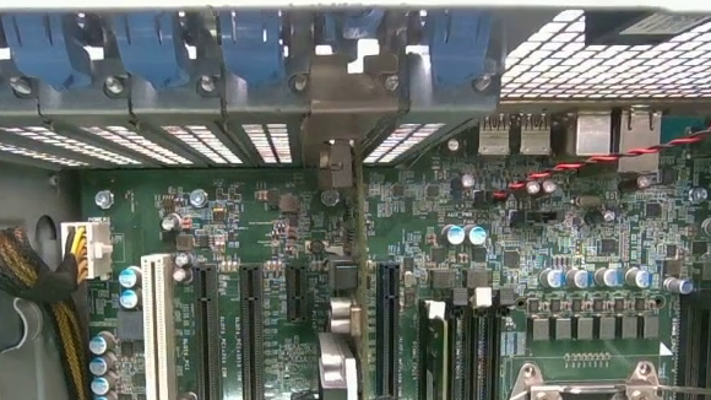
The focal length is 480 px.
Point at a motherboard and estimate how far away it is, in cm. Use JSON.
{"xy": [522, 328], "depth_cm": 22.3}
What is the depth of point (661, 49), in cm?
12.8
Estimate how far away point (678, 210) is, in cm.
22.2
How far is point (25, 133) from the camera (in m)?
0.13
